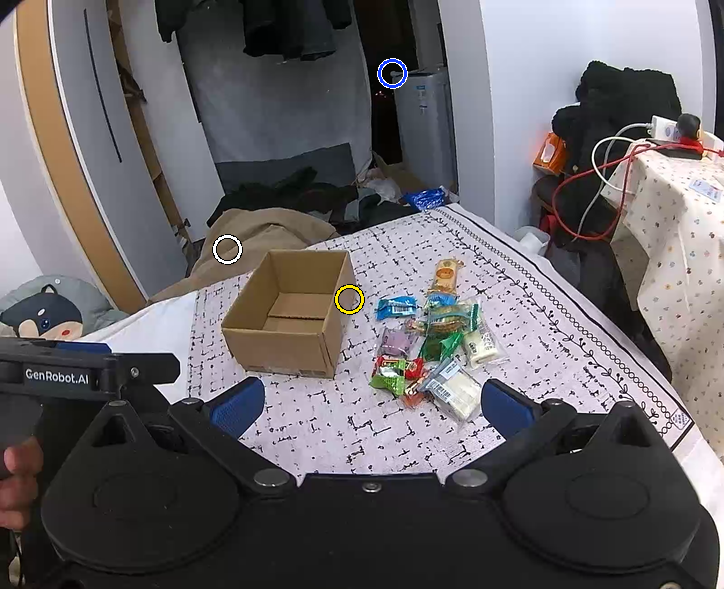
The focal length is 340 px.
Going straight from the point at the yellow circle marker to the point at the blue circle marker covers 1561 millimetres.
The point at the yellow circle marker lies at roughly 532 millimetres from the camera.
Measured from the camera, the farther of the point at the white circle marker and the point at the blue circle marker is the point at the blue circle marker.
